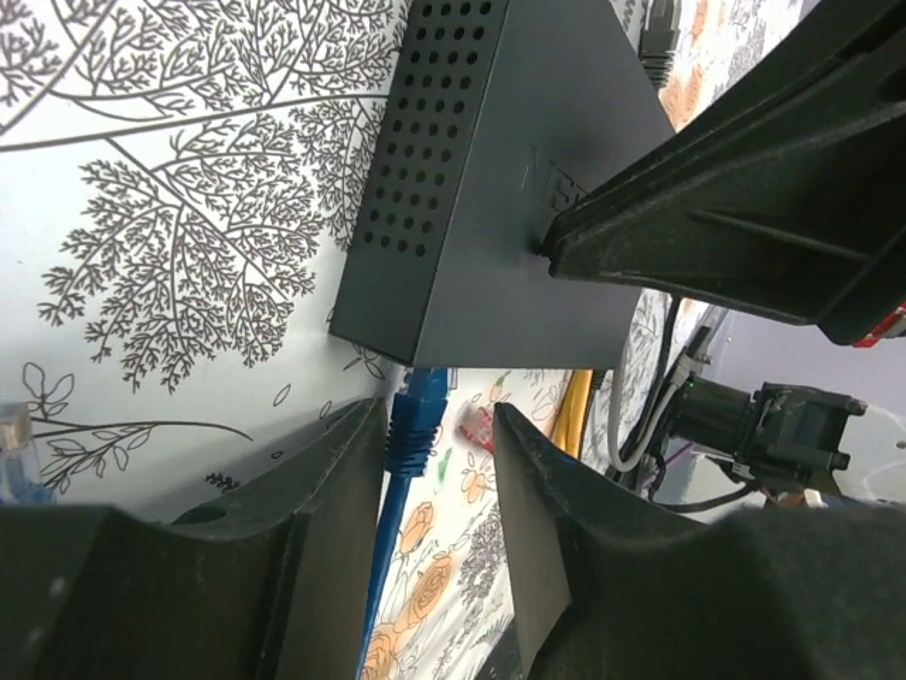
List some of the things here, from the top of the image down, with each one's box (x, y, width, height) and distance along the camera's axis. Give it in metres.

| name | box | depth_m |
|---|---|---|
| red plastic object | [855, 302, 51, 46] | 0.144 |
| yellow cable | [552, 370, 41, 89] | 0.276 |

